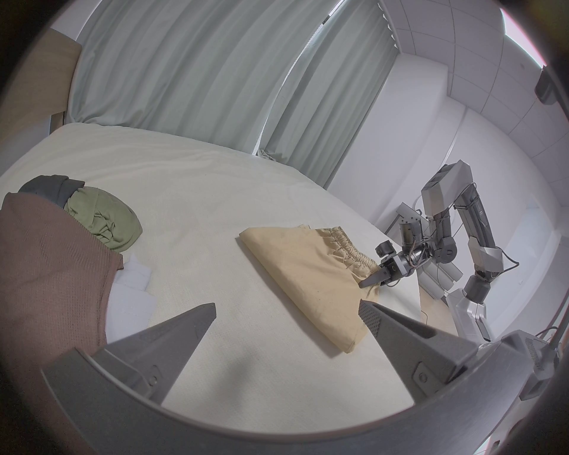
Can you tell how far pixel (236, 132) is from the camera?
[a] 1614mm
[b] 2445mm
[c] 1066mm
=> c
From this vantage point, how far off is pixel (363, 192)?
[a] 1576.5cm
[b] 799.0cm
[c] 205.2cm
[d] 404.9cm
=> c
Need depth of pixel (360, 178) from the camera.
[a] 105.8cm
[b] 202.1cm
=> b
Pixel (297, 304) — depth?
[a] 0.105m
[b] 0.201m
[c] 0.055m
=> b
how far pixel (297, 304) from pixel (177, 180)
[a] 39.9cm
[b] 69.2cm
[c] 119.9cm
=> a
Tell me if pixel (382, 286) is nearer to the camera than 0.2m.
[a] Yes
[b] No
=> b
